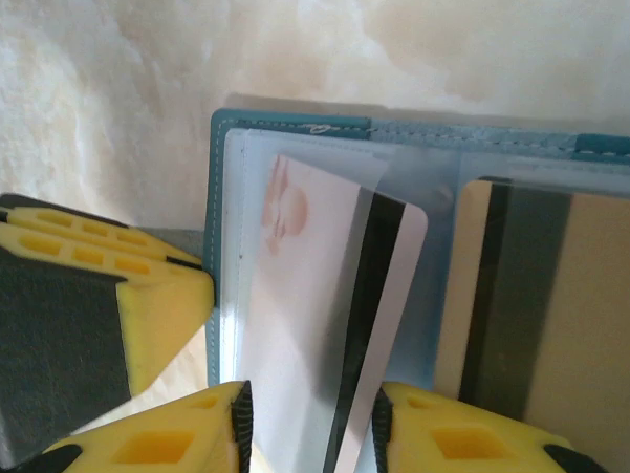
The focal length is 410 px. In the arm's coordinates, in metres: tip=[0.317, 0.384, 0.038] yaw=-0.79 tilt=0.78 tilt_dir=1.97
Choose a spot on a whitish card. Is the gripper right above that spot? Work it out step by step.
Whitish card: pixel (321, 304)
Spot straight below the gripper: (330, 390)
Error right in the picture ~ -0.005 m
Error up in the picture ~ 0.019 m
Picture right, in the arm's axes = (cos(yaw), sin(yaw)) = (cos(-0.79), sin(-0.79)) = (0.704, -0.710)
Picture up, in the arm's axes = (-sin(yaw), cos(yaw)) = (0.710, 0.704)
Move = error right * picture right + error up * picture up = -0.005 * (0.704, -0.710) + 0.019 * (0.710, 0.704) = (0.010, 0.017) m
New position = tip + move = (0.317, 0.384) + (0.010, 0.017) = (0.327, 0.401) m
Length of the move = sqrt(0.010**2 + 0.017**2) = 0.01972 m
Lined up (within 0.02 m)? 0.01972 < 0.02, so yes
